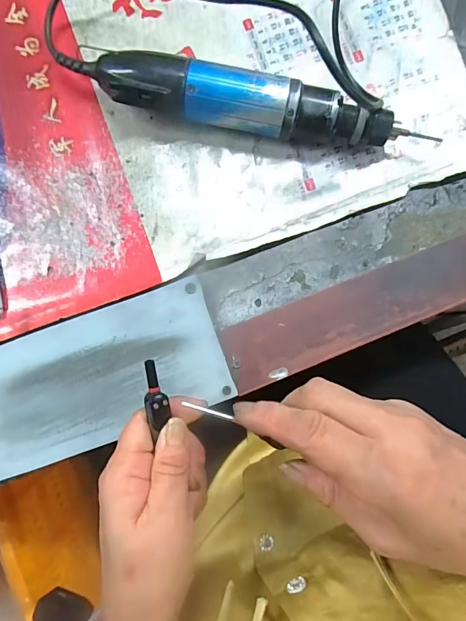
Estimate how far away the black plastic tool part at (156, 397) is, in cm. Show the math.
Opposite edges: (146, 360), (160, 432)
True size across the line of sight: about 4.5 cm
Size in the image = sqrt((160 - 146)^2 + (432 - 360)^2) = 73 px
Focal length: about 400 px
Depth = focal length * true size / size in the image = 400 * 4.5 / 73 = 24.7 cm
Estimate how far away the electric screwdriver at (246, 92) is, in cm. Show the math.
Opposite edges: (95, 71), (441, 141)
True size across the line of sight: about 25.5 cm
Size in the image = sqrt((441 - 95)^2 + (141 - 71)^2) = 353 px
Depth = focal length * true size / size in the image = 400 * 25.5 / 353 = 28.9 cm
